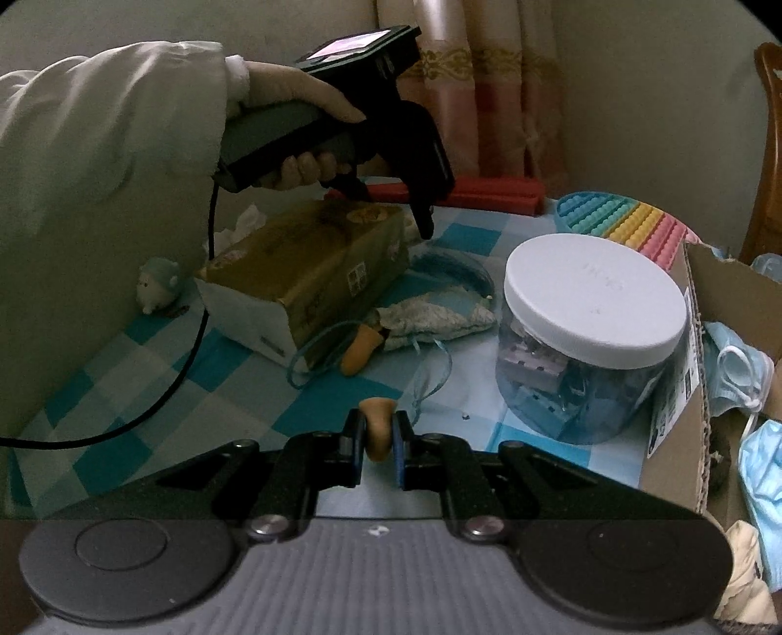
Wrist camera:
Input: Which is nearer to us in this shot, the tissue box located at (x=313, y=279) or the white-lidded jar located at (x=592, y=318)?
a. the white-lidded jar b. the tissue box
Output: a
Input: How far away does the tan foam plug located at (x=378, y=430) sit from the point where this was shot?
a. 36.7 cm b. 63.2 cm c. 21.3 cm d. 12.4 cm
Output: d
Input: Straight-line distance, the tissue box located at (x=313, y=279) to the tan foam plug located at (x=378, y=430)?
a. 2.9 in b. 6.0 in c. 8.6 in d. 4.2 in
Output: d
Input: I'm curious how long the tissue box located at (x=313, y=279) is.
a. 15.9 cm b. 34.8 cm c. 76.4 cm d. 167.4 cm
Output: a
